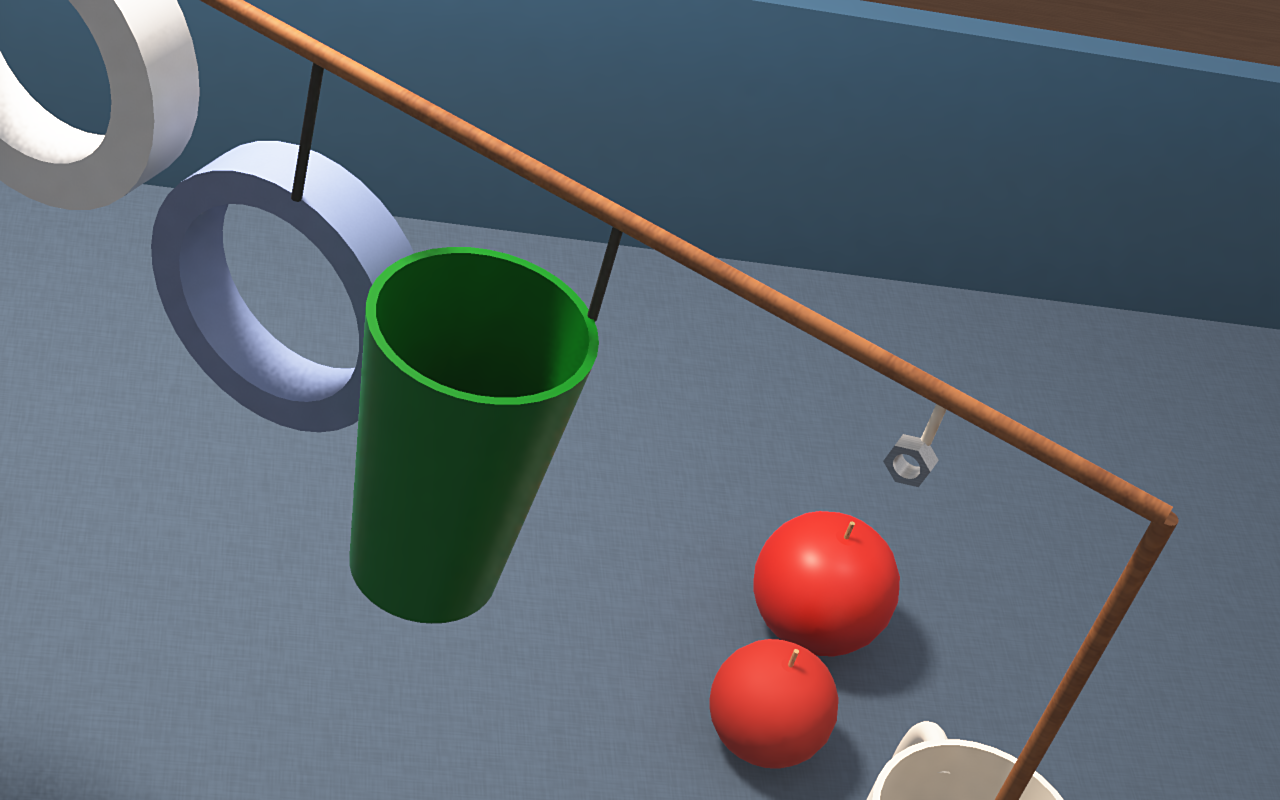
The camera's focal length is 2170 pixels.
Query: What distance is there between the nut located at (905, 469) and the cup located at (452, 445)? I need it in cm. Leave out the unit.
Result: 13.4
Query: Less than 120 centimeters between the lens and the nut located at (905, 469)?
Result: Yes
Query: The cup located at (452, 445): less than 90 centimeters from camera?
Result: Yes
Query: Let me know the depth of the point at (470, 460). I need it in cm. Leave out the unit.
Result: 64.8
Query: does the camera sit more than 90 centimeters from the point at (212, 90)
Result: Yes
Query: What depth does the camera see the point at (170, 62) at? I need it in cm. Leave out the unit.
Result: 72.0
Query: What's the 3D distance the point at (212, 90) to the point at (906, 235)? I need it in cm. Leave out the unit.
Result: 47.0
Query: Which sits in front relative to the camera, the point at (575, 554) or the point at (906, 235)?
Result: point at (575, 554)
